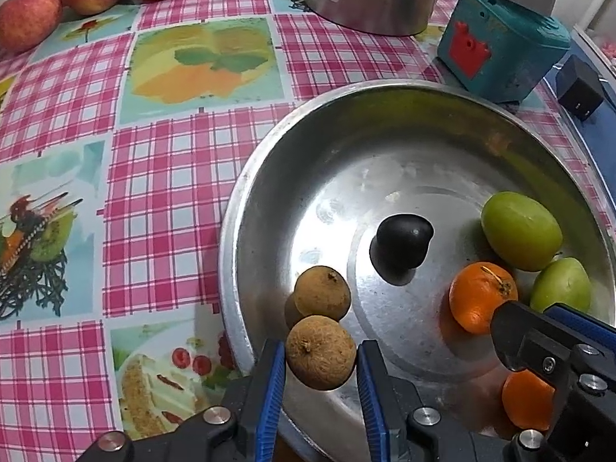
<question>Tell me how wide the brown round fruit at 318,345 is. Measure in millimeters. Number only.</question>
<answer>26</answer>
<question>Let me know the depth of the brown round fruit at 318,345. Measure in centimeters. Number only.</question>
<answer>11.4</answer>
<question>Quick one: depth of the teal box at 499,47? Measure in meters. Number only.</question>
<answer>0.192</answer>
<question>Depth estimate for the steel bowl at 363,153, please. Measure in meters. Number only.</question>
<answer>0.202</answer>
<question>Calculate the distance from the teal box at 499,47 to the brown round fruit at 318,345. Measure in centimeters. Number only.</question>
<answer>23.2</answer>
